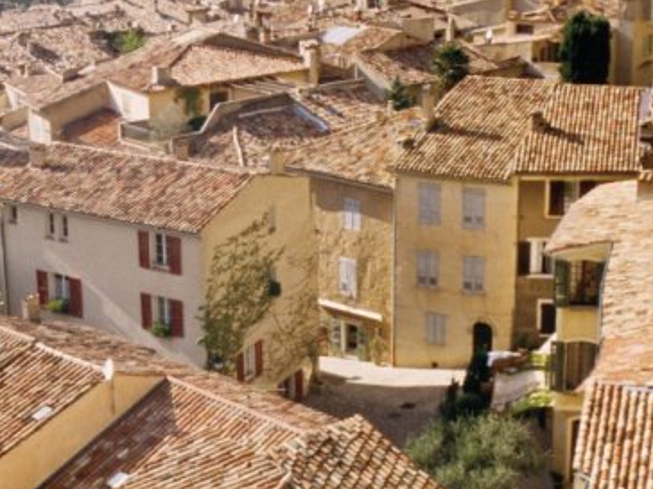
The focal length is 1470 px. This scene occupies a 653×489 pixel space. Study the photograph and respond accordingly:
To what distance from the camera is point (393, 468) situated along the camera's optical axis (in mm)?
23364

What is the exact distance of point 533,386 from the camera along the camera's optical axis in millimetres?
34440

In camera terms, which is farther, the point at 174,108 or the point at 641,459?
the point at 174,108

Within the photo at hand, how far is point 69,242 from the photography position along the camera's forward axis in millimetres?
36766

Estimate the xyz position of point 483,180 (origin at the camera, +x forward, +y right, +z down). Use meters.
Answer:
(36.95, 3.87, -1.60)

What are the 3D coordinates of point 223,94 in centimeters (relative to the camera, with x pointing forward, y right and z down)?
(5459, -385, -562)

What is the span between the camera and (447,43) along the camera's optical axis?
183 feet

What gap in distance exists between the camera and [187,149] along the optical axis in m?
45.8

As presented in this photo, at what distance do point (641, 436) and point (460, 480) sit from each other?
27.8 ft

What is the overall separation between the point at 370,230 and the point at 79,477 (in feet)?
58.9

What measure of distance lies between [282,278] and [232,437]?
14.1 meters

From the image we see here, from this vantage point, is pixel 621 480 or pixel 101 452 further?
pixel 101 452

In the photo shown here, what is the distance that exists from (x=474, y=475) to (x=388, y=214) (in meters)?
12.9

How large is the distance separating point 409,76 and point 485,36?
932 centimetres

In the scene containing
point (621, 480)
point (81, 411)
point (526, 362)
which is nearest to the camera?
point (621, 480)

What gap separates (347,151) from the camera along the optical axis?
137 feet

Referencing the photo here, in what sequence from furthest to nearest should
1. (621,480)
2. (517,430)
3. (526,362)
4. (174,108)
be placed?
(174,108)
(526,362)
(517,430)
(621,480)

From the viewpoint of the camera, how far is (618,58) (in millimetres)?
51618

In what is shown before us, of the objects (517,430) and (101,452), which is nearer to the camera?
(101,452)

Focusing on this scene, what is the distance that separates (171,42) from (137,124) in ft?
36.5

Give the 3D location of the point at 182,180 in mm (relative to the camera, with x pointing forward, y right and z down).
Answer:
(36113, -3569, -1599)

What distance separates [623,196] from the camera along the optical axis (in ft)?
106

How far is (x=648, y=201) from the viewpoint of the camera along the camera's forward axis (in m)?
30.9
